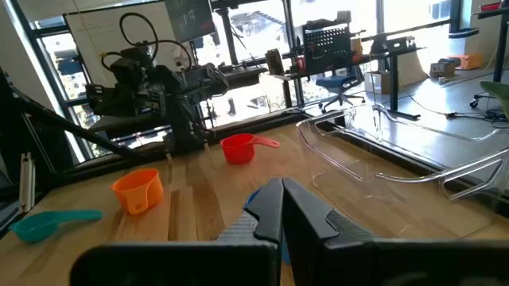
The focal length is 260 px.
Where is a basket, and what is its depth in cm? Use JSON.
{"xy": [437, 205], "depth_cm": 35.0}
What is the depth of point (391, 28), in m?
3.786
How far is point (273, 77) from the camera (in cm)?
296.9
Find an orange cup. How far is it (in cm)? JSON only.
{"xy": [137, 187], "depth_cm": 45.7}
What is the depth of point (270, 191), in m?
0.088
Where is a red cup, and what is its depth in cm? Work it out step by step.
Position in the image: (237, 144)
Endpoints: (224, 154), (270, 139)
Size in pixels = √((270 - 224)² + (154 - 139)²) = 48 px
Real size ≈ 11.3 cm
Distance from the camera = focal length × real size / size in pixels = 260 × 11.3 / 48 = 61.2 cm
